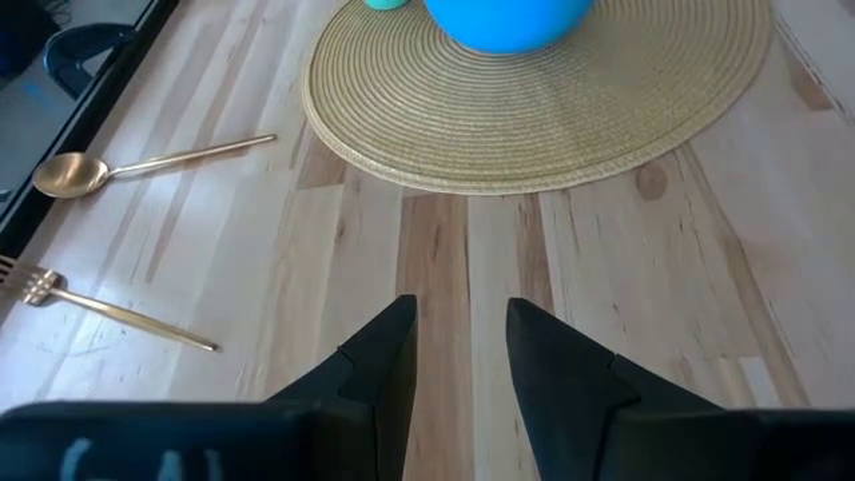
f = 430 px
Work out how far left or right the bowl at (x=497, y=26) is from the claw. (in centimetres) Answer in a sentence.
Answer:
Lining my fingers up with the bowl at (x=497, y=26) takes a sideways move of 3.6 cm right.
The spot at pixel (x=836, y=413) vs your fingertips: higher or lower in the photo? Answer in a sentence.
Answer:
The spot at pixel (x=836, y=413) is lower in the photo.
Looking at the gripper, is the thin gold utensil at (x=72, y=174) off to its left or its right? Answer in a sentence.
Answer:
Aligning the TCP with the thin gold utensil at (x=72, y=174) requires a shift to the left.
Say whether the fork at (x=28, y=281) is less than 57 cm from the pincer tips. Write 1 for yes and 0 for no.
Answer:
1
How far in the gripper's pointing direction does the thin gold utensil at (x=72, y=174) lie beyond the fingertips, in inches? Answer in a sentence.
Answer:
Looking down the gripper's axis, the fingertips are behind the thin gold utensil at (x=72, y=174) by 10.7 in.
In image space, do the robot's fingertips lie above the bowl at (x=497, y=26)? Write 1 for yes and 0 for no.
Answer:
0.
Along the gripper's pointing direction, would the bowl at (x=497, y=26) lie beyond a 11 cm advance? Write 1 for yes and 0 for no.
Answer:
1
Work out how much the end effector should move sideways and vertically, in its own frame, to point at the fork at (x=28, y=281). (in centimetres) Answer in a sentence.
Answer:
Aligning the claw with the fork at (x=28, y=281) in the gripper frame takes 31.9 cm left and 8.2 cm down.
